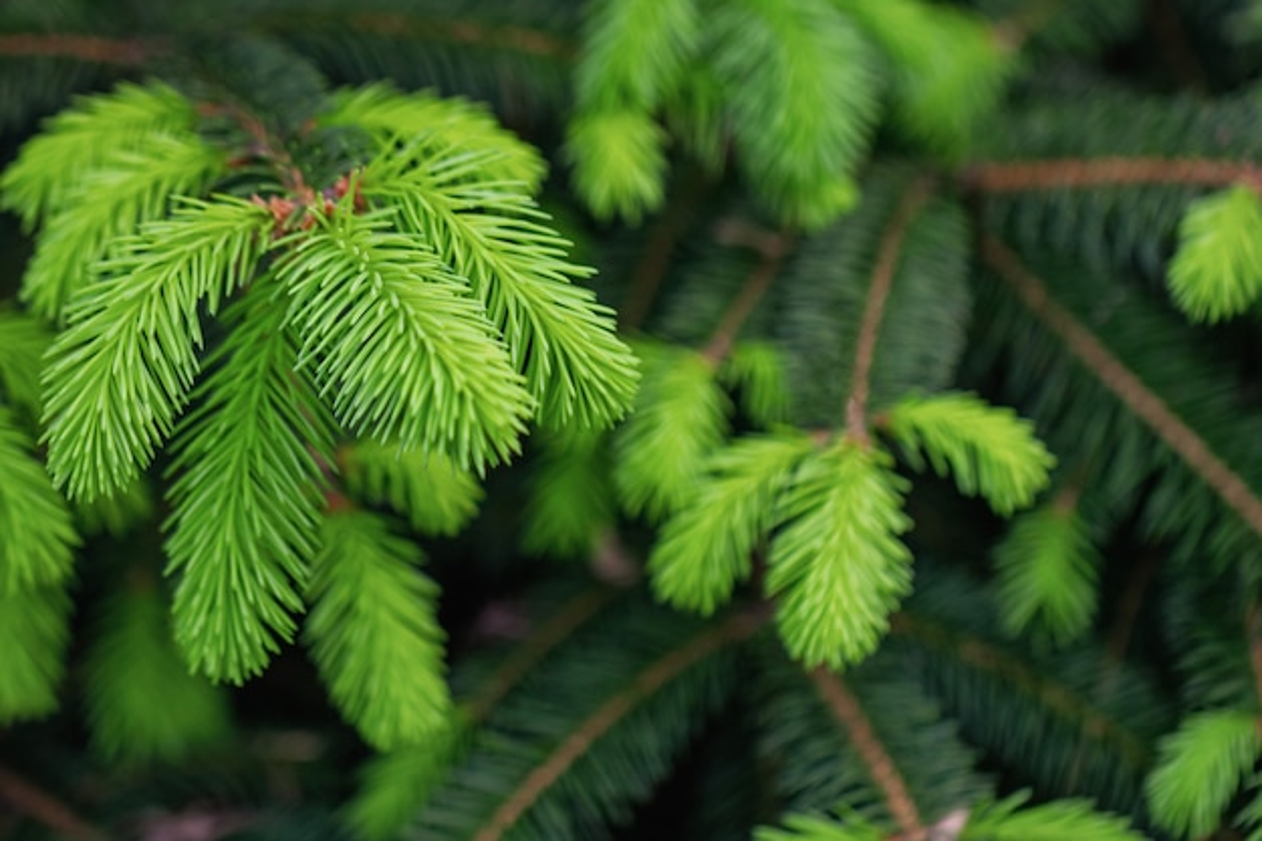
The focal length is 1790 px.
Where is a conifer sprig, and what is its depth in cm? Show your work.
Position in the image: (246, 493)
Opposite edges: (226, 678), (271, 275)
Apparent size = sqrt((271 - 226)^2 + (678 - 275)^2) = 406 px
True size: about 6.9 cm
Depth = focal length * true size / apparent size = 1790 * 6.9 / 406 = 30.4 cm
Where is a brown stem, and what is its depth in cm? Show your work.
Position in the image: (877, 305)
Opposite edges: (847, 432), (916, 182)
Apparent size = sqrt((916 - 847)^2 + (432 - 182)^2) = 259 px
True size: about 5.6 cm
Depth = focal length * true size / apparent size = 1790 * 5.6 / 259 = 38.7 cm
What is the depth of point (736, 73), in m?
0.374
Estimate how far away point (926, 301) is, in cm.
38.2
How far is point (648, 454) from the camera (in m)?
0.351
